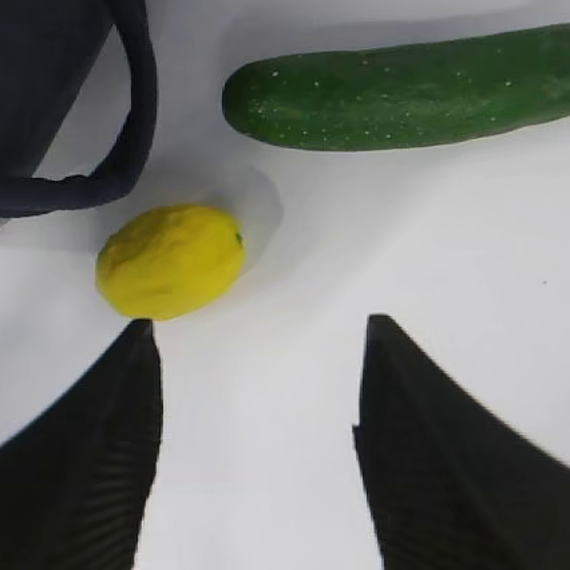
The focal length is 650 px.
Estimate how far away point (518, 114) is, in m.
0.26
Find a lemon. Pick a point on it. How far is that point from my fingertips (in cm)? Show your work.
Where the fingertips would meet: pixel (255, 362), depth: about 12.1 cm
Lemon: pixel (175, 256), depth: about 27.4 cm
Ahead = object depth - fingertip depth = 27.4 - 12.1 = 15.3 cm
Right of the fingertips: about -3.5 cm
Down from the fingertips: about -1.2 cm
Straight-line distance = sqrt(ahead^2 + right^2 + down^2) = sqrt(15.3^2 + (-3.5)^2 + (-1.2)^2) = 15.7 cm
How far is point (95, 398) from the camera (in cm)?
8.8
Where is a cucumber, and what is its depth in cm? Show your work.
Pixel: (464, 88)
Edges: (438, 44), (449, 142)
Apparent size = sqrt((449 - 438)^2 + (142 - 44)^2) = 99 px
True size: about 3.9 cm
Distance = focal length * true size / apparent size = 650 * 3.9 / 99 = 25.6 cm
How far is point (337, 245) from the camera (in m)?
0.30
